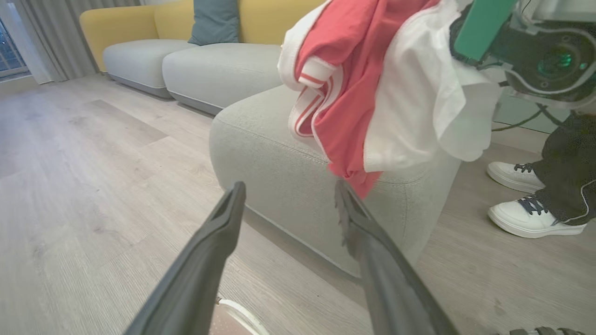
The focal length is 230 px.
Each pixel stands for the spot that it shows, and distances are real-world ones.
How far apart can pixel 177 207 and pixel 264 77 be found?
2.045 ft

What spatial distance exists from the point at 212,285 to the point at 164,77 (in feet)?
5.913

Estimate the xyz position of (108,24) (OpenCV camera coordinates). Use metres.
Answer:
(-1.772, -1.285, 2.065)

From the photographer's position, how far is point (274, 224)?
1.818 ft

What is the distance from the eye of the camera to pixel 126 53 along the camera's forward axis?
5.711 ft

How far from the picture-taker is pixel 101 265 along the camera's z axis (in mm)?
602

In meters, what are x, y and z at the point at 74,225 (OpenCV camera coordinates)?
(-0.732, 0.216, 0.723)

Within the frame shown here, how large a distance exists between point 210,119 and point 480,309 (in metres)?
1.448

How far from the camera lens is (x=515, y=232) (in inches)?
24.91

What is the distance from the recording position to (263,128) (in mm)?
491

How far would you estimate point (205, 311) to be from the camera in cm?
6.8

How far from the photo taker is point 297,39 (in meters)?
0.210

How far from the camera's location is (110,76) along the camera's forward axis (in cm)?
228.5

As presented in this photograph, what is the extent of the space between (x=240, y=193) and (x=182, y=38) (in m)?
2.547

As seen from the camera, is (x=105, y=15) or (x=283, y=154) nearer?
(x=283, y=154)

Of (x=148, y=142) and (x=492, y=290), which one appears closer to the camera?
(x=492, y=290)
